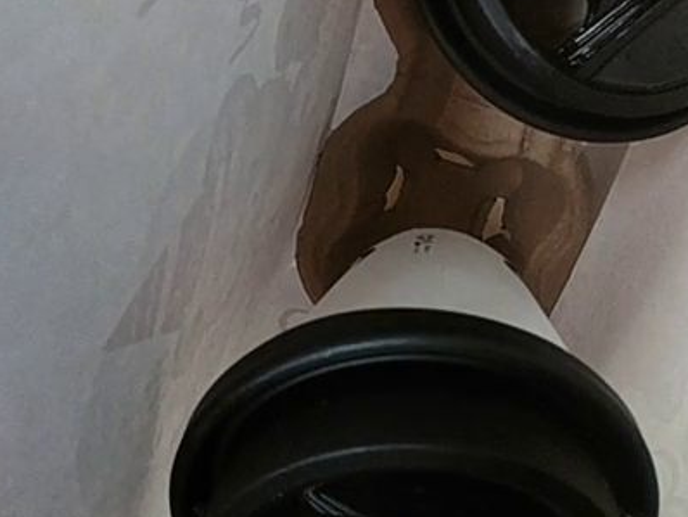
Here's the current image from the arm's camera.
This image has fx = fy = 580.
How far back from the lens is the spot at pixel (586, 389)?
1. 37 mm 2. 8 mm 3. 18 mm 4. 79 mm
4.

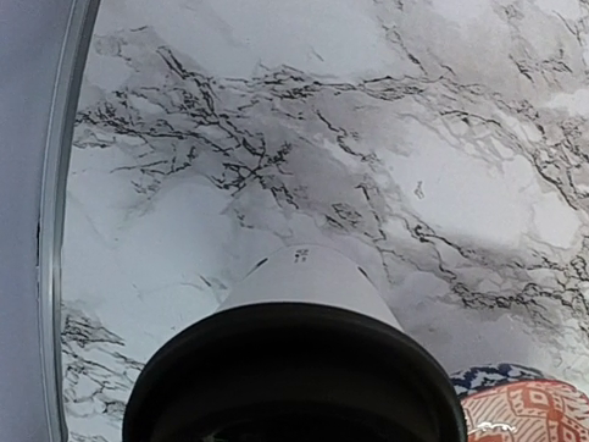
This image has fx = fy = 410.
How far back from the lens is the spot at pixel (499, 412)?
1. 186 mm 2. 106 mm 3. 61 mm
1.

